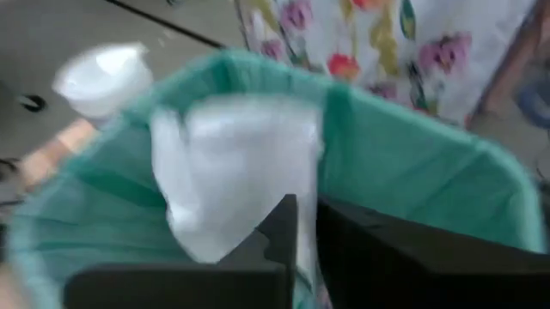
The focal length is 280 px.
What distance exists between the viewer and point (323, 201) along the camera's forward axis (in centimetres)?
9.5

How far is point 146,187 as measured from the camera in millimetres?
209

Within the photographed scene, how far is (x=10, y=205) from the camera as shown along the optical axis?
47.2 centimetres

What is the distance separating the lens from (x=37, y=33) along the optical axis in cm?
254.4

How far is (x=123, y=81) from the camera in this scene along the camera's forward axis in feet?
1.112

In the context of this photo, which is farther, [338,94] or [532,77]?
[532,77]

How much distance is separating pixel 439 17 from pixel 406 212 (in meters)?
0.898

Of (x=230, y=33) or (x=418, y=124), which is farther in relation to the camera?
(x=230, y=33)

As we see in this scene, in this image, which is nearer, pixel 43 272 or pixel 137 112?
pixel 43 272

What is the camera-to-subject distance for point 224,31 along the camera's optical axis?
219.3 centimetres

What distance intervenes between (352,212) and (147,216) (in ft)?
0.601

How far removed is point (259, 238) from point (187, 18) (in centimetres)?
270.9

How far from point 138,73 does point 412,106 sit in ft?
3.472

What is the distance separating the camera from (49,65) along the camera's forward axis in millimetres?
2216

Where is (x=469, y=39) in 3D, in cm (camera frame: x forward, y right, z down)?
(82.0, 57.4, -34.7)

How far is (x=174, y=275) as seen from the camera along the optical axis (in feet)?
0.119

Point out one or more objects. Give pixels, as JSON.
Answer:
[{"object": "white tissue scrap", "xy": [229, 167]}]

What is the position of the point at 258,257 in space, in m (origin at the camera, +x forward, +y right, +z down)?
(0.061, -0.004, 0.022)
